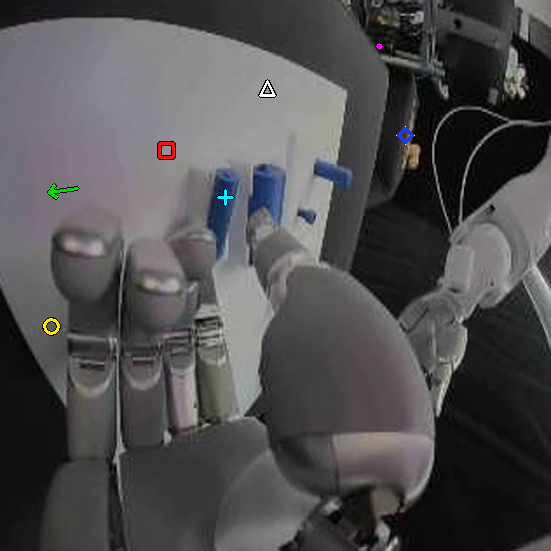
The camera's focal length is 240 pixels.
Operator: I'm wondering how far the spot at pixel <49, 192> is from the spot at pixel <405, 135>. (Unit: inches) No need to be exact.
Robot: 61 inches
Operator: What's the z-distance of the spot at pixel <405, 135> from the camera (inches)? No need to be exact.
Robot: 47 inches
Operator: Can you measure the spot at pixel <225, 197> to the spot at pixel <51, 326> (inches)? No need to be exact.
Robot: 5 inches
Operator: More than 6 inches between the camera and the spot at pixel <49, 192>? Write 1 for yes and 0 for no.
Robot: 0
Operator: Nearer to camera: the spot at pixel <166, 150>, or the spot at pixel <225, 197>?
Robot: The spot at pixel <166, 150>
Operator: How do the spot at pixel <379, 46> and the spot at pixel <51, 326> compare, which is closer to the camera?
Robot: The spot at pixel <51, 326>
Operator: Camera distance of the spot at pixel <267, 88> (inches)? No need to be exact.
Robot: 6 inches
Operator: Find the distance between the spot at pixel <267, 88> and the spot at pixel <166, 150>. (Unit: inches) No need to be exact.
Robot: 4 inches
